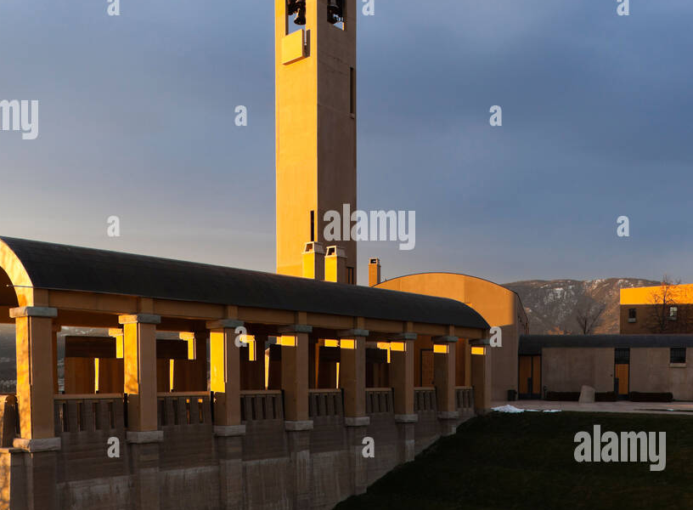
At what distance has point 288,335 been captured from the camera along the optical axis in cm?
2906

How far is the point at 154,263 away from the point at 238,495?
952cm

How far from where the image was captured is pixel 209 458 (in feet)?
84.1

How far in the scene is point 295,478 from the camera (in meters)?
28.7

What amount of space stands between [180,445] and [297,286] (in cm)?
838

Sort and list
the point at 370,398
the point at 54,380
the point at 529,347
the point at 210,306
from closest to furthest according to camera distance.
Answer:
the point at 54,380
the point at 210,306
the point at 370,398
the point at 529,347

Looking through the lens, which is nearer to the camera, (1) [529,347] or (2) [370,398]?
(2) [370,398]

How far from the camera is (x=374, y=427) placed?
108 ft

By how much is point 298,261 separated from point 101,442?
25.7 m

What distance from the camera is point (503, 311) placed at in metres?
53.7

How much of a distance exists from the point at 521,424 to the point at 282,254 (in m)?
20.7

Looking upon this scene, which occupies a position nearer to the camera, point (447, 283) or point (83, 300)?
point (83, 300)

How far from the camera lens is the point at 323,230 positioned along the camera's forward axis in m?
46.2

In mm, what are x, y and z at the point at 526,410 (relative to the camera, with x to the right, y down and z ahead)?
(10559, 9070, 39070)

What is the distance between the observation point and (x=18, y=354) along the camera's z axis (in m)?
20.7

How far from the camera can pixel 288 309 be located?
28.5 meters

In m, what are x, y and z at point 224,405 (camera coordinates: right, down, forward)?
(-4.66, 5.78, 25.97)

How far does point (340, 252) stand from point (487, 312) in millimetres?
17382

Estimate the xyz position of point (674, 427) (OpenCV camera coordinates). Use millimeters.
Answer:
(15295, 8015, 30875)

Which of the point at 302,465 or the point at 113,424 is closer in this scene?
the point at 113,424

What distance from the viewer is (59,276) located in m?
21.5

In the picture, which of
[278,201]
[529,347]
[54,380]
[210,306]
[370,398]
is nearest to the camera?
[54,380]

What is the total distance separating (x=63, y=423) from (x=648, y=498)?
21319 mm
